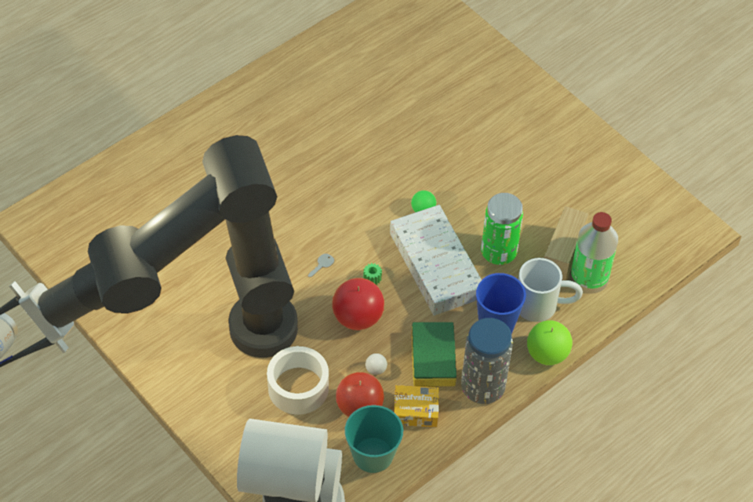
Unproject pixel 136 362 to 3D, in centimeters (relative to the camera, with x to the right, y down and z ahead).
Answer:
(-38.1, 17.7, 256.5)

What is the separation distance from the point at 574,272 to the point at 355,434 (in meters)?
0.467

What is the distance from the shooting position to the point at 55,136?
388.3 centimetres

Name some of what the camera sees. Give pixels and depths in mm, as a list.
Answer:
- jar (502,228): 2597 mm
- mug (543,289): 2655 mm

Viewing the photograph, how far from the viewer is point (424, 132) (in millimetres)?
2850

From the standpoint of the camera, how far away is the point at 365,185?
277.8 cm

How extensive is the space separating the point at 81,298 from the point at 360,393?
0.464 m

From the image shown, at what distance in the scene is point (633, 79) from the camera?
4.021 m

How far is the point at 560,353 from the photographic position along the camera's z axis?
2533 millimetres

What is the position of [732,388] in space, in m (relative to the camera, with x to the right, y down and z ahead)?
(0.772, 0.299, 3.510)

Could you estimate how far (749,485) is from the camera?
11.069ft

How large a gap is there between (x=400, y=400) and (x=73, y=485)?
1.106m

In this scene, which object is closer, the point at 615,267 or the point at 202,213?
the point at 202,213

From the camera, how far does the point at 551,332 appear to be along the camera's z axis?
2534mm

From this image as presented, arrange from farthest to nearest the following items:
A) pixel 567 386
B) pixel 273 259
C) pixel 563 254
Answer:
pixel 567 386
pixel 563 254
pixel 273 259

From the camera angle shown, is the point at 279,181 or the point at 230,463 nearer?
the point at 230,463

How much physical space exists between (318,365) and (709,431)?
1234 mm

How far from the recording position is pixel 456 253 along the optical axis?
265.4 centimetres
